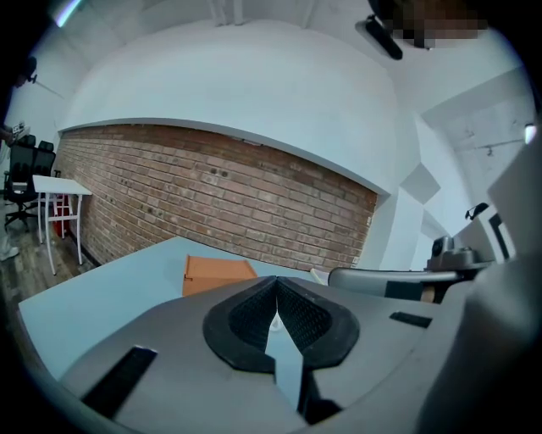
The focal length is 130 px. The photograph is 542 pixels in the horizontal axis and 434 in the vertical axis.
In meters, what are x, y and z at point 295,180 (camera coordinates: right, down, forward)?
(0.145, -0.209, 0.728)

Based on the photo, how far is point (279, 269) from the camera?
700mm

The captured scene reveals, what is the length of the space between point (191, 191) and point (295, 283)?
79.0 cm

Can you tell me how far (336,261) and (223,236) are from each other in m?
0.741

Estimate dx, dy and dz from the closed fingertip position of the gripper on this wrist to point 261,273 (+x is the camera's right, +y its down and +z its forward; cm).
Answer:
(-5.7, 22.5, 48.2)

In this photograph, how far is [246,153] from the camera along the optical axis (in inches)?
27.30

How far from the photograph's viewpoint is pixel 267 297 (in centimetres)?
9.0

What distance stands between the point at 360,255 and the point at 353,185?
0.506m

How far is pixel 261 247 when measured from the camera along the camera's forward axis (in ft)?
2.396

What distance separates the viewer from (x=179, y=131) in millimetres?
641

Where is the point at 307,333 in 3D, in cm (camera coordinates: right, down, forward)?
(2.4, 7.8, 6.5)

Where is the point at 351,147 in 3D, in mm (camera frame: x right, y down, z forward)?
(459, -391, 607)

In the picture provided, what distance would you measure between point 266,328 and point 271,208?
65.3 cm

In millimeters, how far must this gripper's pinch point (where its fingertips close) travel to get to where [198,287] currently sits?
333

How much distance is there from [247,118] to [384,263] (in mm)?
1140

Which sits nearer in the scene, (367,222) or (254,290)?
(254,290)

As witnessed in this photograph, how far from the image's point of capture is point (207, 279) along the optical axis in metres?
0.323

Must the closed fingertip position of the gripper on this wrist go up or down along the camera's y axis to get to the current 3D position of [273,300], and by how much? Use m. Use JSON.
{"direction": "down", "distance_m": 0.018}

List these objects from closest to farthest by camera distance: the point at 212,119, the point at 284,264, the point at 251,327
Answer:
1. the point at 251,327
2. the point at 212,119
3. the point at 284,264

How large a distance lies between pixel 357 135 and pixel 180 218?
1.181 meters

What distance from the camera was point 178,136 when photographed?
0.644 metres

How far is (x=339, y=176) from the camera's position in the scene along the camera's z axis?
0.751 metres

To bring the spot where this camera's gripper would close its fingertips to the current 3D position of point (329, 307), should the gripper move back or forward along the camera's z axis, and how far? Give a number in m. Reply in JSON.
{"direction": "back", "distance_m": 0.051}

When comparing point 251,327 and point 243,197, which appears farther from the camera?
point 243,197

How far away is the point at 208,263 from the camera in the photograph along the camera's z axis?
40.4cm

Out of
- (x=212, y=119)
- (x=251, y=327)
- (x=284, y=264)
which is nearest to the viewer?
(x=251, y=327)

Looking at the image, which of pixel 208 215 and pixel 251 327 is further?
pixel 208 215
